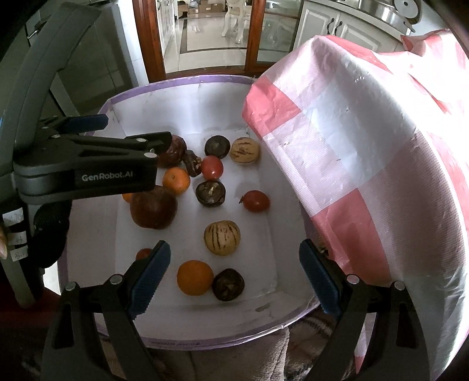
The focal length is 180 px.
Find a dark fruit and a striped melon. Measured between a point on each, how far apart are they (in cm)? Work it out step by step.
Dark fruit: pixel (227, 284), depth: about 20.7 cm
Striped melon: pixel (222, 236), depth: about 22.5 cm
Gap across the image: about 5.9 cm
Depth gap = 22.5 - 20.7 = 1.8 cm
Distance = sqrt(gap across the image^2 + depth gap^2) = sqrt(5.9^2 + 1.8^2) = 6.2 cm
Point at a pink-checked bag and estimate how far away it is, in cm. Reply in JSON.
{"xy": [366, 163], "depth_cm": 7.2}
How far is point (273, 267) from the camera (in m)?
0.234
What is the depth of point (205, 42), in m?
1.538
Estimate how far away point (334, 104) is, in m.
0.083
